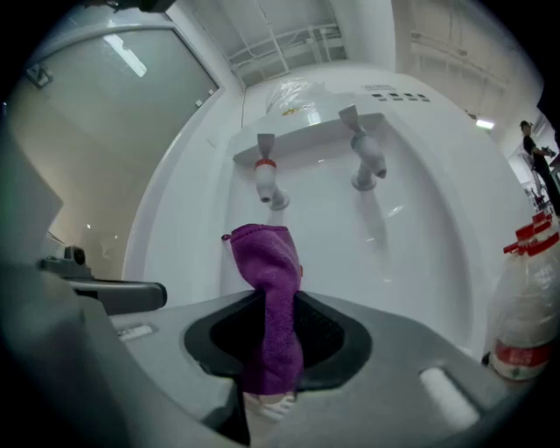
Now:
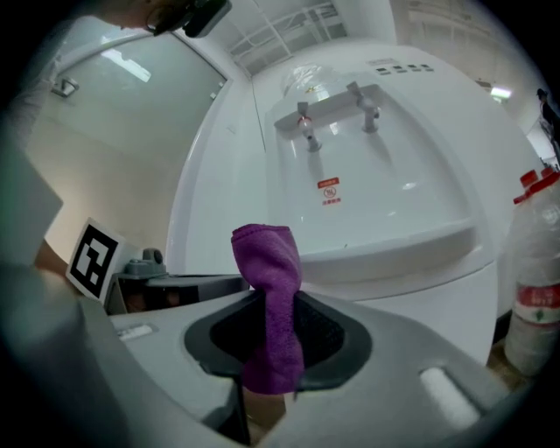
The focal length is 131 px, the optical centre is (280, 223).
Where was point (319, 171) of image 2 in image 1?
hidden
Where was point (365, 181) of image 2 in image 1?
[341, 281]
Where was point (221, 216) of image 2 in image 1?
[185, 243]
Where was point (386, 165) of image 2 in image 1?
[377, 258]
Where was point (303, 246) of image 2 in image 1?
hidden
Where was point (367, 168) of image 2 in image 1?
[349, 258]
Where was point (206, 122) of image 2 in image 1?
[184, 133]
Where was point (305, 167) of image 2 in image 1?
hidden
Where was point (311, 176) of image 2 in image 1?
hidden
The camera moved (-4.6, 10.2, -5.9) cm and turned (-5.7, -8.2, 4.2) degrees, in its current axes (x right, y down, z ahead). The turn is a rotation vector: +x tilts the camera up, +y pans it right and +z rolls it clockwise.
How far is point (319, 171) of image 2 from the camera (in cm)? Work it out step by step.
In image 1: hidden, so can't triangulate
Depth ≈ 21.1 cm
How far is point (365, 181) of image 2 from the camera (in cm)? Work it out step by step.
In image 1: (341, 281)
Lens distortion: too large to triangulate
Depth ≈ 16.9 cm
